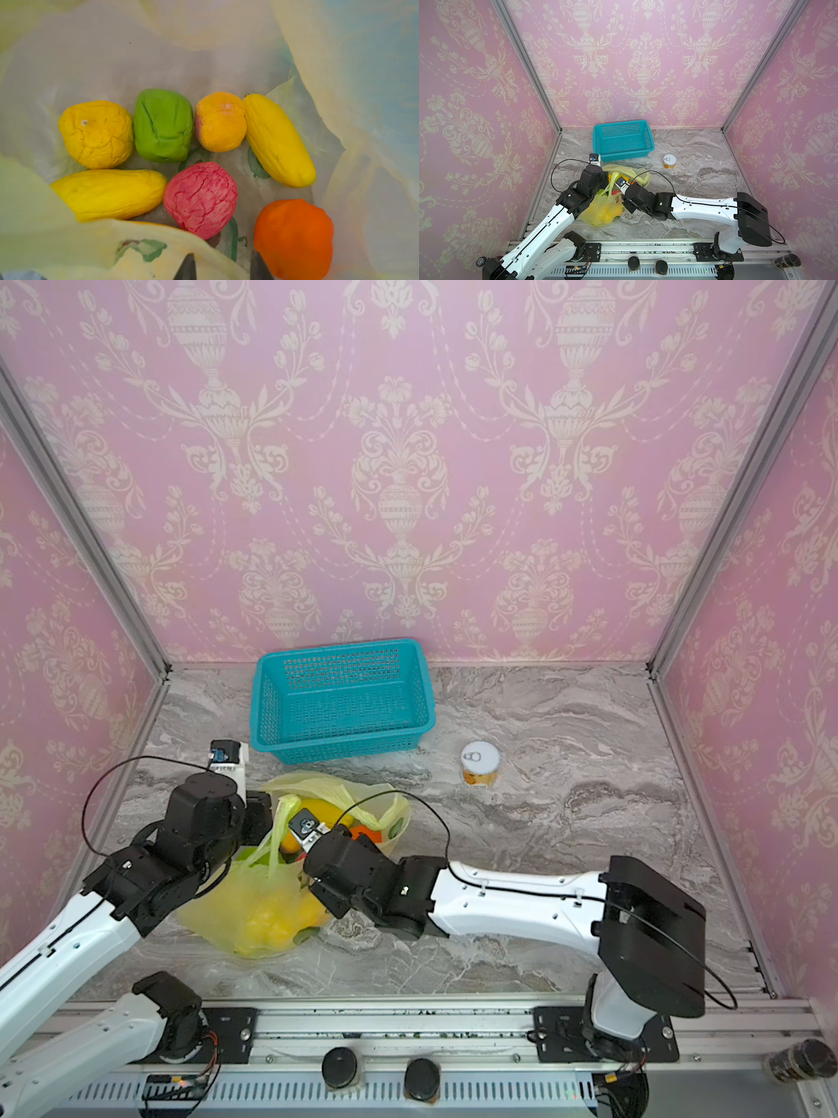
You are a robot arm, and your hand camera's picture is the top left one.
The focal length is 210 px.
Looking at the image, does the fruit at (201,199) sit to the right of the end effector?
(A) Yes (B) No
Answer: B
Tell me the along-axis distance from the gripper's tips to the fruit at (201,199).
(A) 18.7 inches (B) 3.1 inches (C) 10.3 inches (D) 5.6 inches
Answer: B
